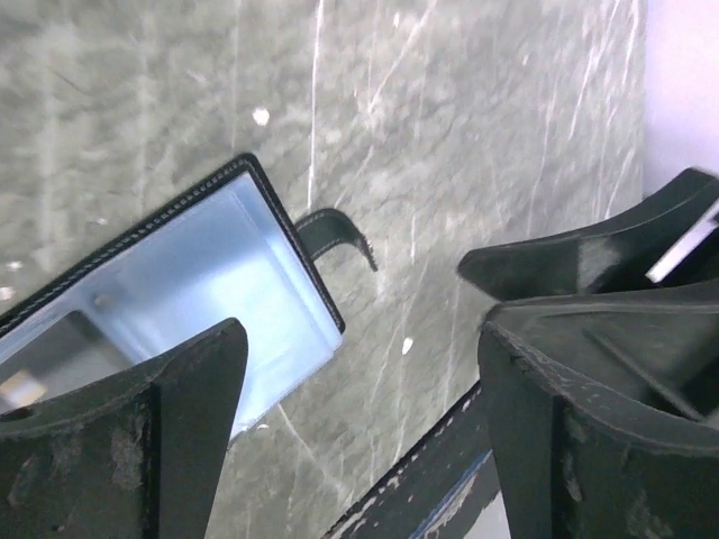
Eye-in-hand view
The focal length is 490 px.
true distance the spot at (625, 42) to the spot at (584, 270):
35.8 cm
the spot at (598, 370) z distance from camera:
16.9 cm
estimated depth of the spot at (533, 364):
10.4 cm
